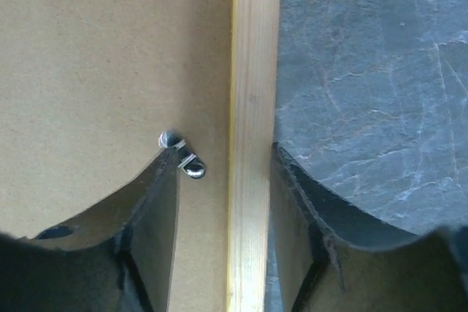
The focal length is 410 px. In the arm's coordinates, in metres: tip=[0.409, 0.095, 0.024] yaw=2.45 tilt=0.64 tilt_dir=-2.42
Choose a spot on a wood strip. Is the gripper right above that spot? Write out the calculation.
Wood strip: pixel (246, 84)
Spot straight below the gripper: (220, 143)
Offset right in the image ≈ 0.009 m
Offset up in the image ≈ 0.025 m
Image right, in the arm's axes = (cos(yaw), sin(yaw)) = (cos(2.45), sin(2.45)) = (-0.770, 0.638)
Image up, in the arm's axes = (-sin(yaw), cos(yaw)) = (-0.638, -0.770)
Move = offset right × image right + offset up × image up = 0.009 × (-0.770, 0.638) + 0.025 × (-0.638, -0.770) = (-0.023, -0.014) m
Target = tip + move = (0.409, 0.095) + (-0.023, -0.014) = (0.386, 0.081) m
Distance to move = √((-0.023)² + (-0.014)²) = 0.027 m
Lined up (within 0.02 m)? 0.027 ≥ 0.02, so no
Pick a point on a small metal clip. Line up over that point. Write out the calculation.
Small metal clip: pixel (191, 163)
Spot straight below the gripper: (220, 143)
Offset right in the image ≈ -0.012 m
Offset up in the image ≈ -0.007 m
Image right, in the arm's axes = (cos(yaw), sin(yaw)) = (cos(2.45), sin(2.45)) = (-0.770, 0.638)
Image up, in the arm's axes = (-sin(yaw), cos(yaw)) = (-0.638, -0.770)
Move = offset right × image right + offset up × image up = -0.012 × (-0.770, 0.638) + (-0.007) × (-0.638, -0.770) = (0.014, -0.002) m
Target = tip + move = (0.409, 0.095) + (0.014, -0.002) = (0.423, 0.093) m
Distance to move = √(0.014² + (-0.002)²) = 0.014 m
Lined up to begin with (within 0.02 m)? 0.014 < 0.02, so yes
